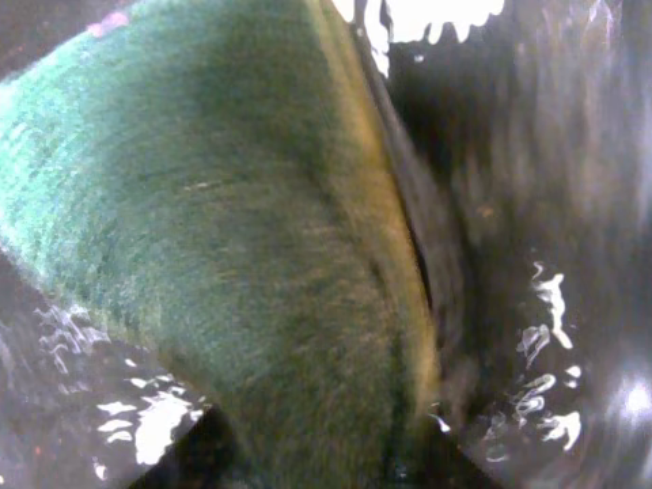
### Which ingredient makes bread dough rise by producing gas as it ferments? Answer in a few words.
Yeast

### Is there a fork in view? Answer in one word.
No

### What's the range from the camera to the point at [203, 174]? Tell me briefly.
Close to 8 cm.

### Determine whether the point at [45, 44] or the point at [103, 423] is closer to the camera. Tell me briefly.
The point at [45, 44], I think.

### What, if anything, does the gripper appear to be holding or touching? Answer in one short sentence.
No gripper fingers can be clearly made out, so it isn't clear whether anything is being held.

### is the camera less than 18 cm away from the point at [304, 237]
yes

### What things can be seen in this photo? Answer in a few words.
A green, yellow-edged object and a shiny dark surface

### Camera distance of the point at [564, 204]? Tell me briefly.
About 8 cm.

